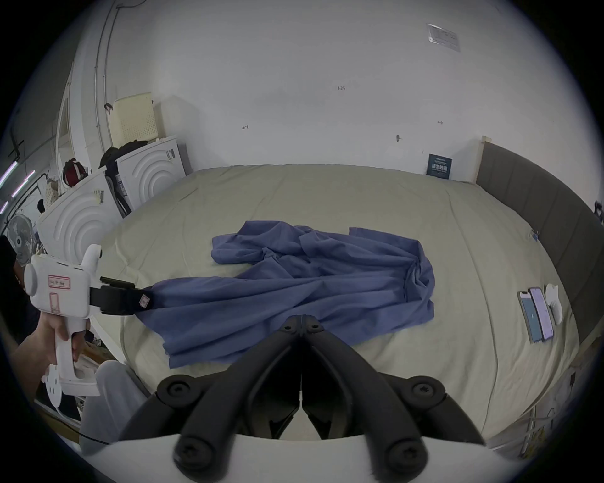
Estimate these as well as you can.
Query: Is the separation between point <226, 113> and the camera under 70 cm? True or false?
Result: false
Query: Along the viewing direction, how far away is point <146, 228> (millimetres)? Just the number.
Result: 532
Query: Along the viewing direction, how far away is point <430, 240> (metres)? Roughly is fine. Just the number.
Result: 0.38
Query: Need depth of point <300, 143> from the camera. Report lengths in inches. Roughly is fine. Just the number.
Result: 40
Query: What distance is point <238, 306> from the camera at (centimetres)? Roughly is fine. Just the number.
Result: 23
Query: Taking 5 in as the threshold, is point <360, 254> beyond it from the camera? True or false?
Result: true
